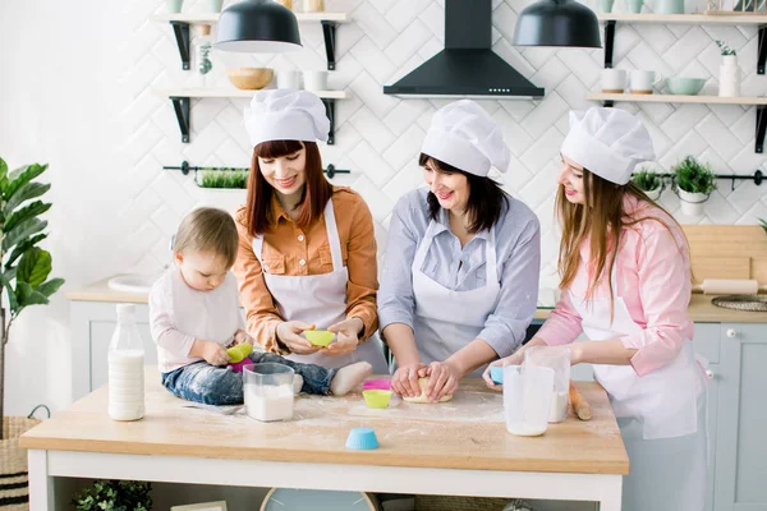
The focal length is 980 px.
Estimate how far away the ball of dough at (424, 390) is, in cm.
238.1
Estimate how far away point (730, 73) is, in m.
4.227
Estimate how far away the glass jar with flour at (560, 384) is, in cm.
223.8
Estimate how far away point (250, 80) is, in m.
4.336
